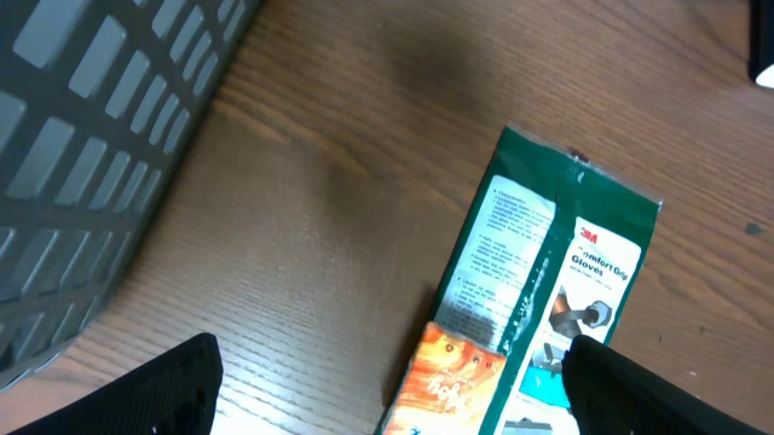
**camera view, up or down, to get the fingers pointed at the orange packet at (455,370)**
Down

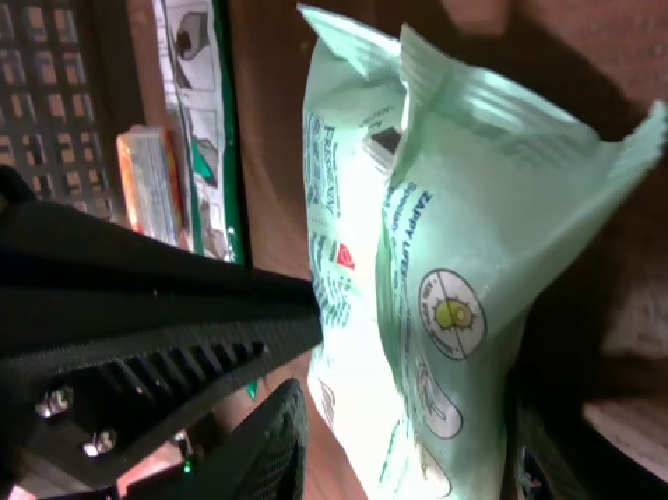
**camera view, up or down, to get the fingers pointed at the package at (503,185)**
Up

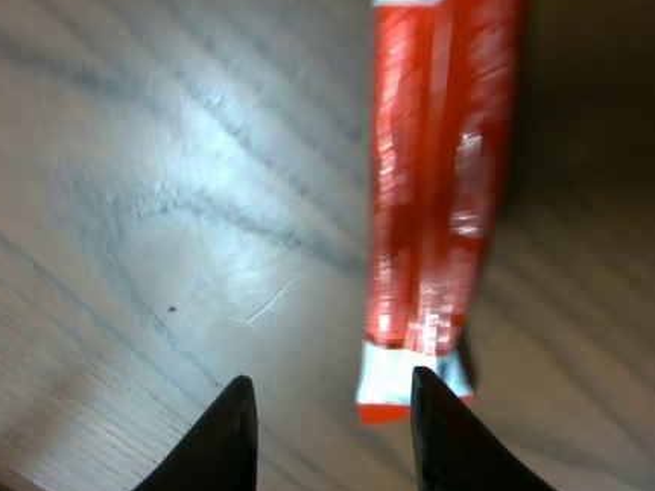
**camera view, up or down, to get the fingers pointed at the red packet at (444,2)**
Up

